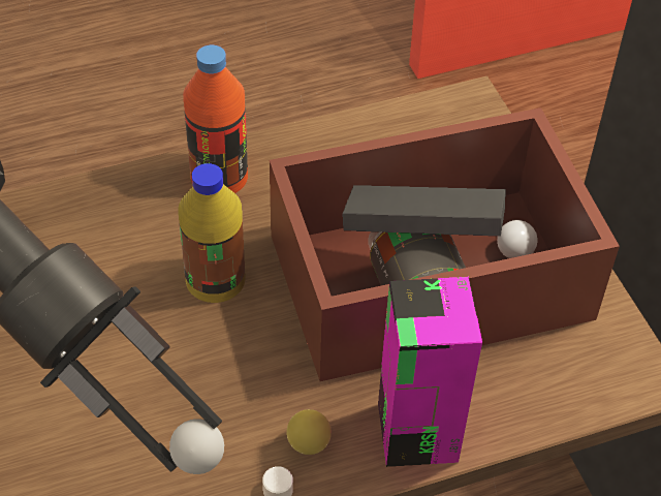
1. Estimate depth: the bottle @ (212, 237).
a) 1.23 metres
b) 2.18 metres
c) 3.87 metres
a) 1.23 metres
2. Is the ball @ (517, 239) farther from the camera than the box @ (428, 370), or is it the other way around?
a) the ball
b) the box
a) the ball
3. Could you estimate how far the point at (409, 169) is from the camera?
a) 0.57 metres
b) 0.87 metres
c) 0.37 metres
d) 1.34 metres
d) 1.34 metres
